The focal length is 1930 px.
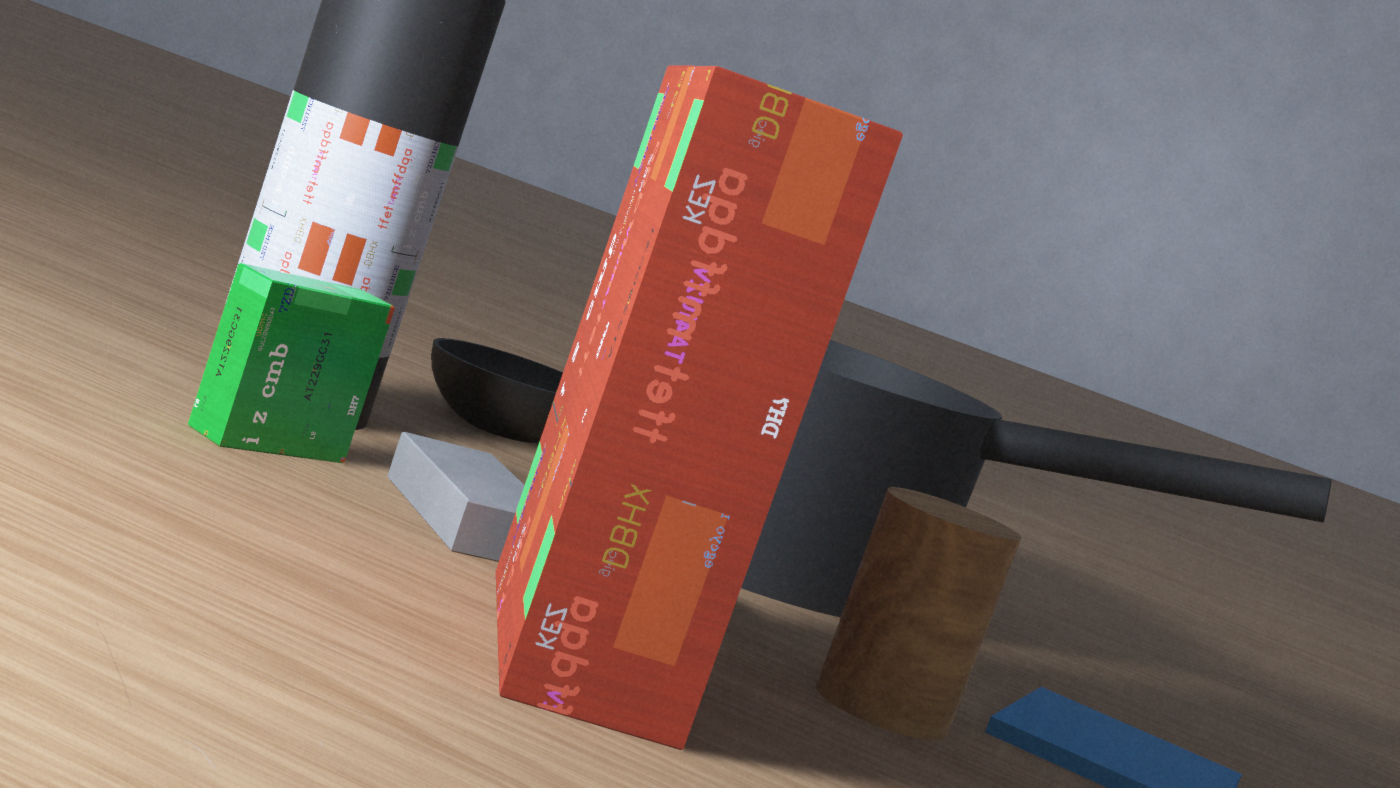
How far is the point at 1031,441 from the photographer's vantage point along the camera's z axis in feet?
3.21

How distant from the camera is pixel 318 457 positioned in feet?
2.96

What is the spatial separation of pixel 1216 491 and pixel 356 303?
425mm

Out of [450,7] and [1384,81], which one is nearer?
[450,7]

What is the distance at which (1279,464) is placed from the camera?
3.37 metres

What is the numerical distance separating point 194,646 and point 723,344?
0.640 ft

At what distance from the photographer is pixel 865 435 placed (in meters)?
0.94

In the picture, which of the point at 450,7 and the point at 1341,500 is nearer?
the point at 450,7

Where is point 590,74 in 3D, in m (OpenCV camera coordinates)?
(-0.222, -0.646, 3.904)

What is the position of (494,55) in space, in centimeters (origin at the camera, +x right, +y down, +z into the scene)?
(-42.2, -69.6, 396.6)

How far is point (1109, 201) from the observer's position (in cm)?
360.1

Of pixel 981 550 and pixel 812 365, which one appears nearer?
pixel 812 365

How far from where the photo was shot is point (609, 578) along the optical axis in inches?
25.63

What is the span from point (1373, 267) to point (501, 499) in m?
2.94

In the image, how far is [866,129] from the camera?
63.5 cm

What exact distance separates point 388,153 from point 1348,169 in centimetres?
285.8

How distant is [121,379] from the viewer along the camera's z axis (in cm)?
92.8
